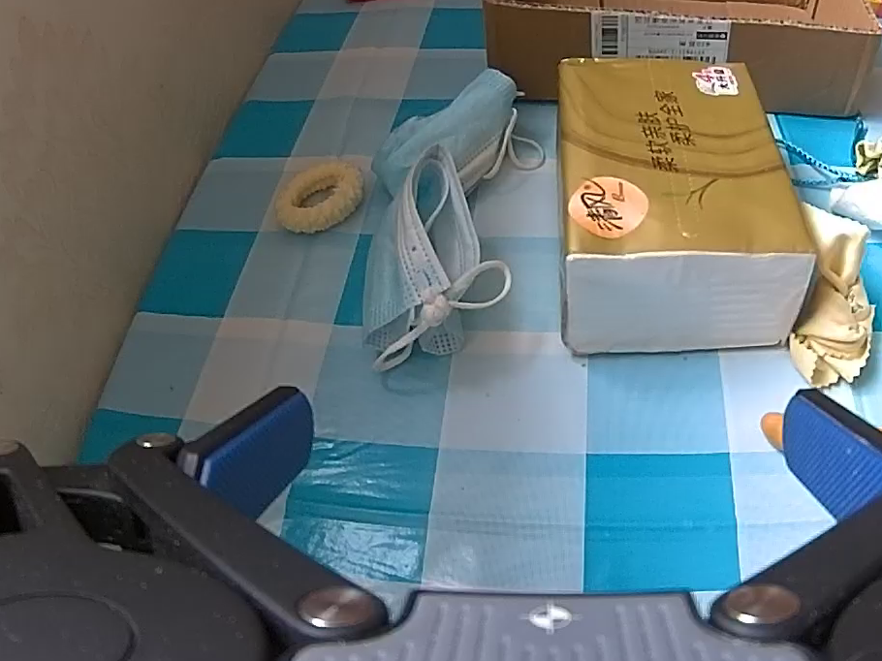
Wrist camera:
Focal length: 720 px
Query: To spot the gold tissue pack near the beginning of an edge-to-edge sweep of the photo, should the sweep begin at the left or right edge?
Result: right
Query: A hand reaching in from which edge of the photo is less likely to knock the gold tissue pack, right or left?
Result: left
Query: Which would take fewer copies to span the length of a table: the gold tissue pack or the cream hair scrunchie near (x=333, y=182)?
Result: the gold tissue pack
